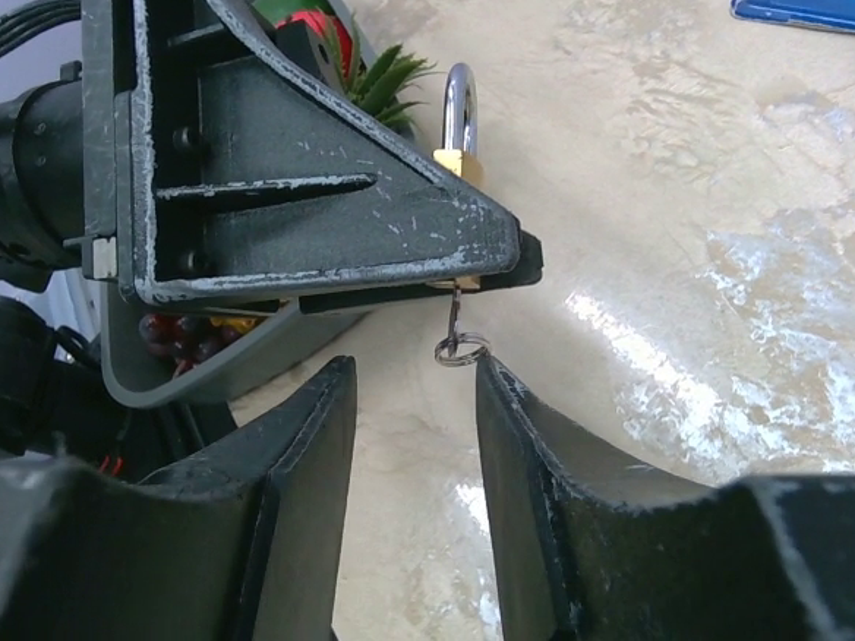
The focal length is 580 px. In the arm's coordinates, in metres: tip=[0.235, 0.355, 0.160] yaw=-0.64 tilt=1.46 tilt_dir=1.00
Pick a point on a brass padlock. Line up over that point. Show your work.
Brass padlock: pixel (460, 103)
Where the gripper would land: (579, 489)
Error right in the image ≈ 0.032 m (measured parallel to the ground, though from here the point appears left of the landing spot)
Error up in the image ≈ 0.047 m
Image right, in the arm's axes = (cos(yaw), sin(yaw)) = (cos(-0.64), sin(-0.64)) = (0.802, -0.597)
Image up, in the arm's axes = (-sin(yaw), cos(yaw)) = (0.597, 0.802)
Move = error right × image right + error up × image up = 0.032 × (0.802, -0.597) + 0.047 × (0.597, 0.802) = (0.054, 0.019) m
New position = tip + move = (0.235, 0.355) + (0.054, 0.019) = (0.289, 0.374) m
Distance to move = √(0.054² + 0.019²) = 0.057 m
Lined up already (within 0.02 m)? 0.057 ≥ 0.02, so no
